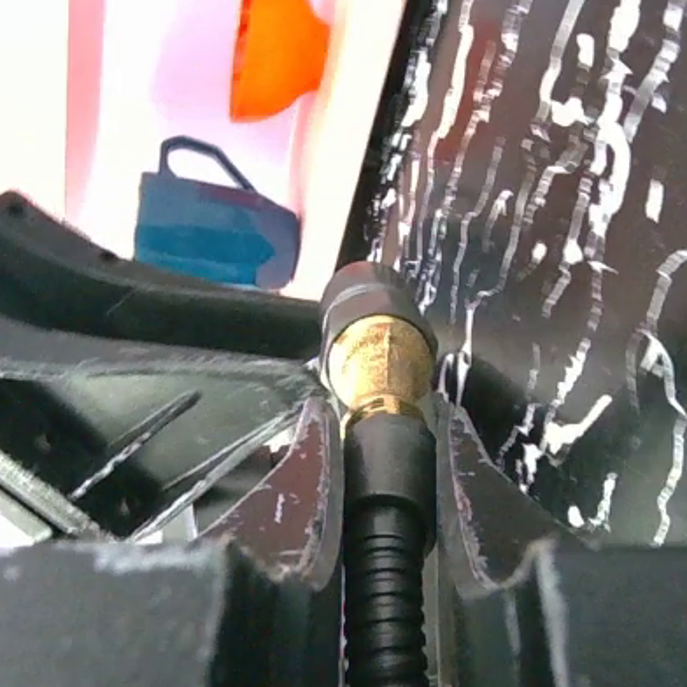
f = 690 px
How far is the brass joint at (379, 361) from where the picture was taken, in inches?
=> 5.4 inches
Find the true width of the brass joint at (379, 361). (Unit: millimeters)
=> 21 millimeters
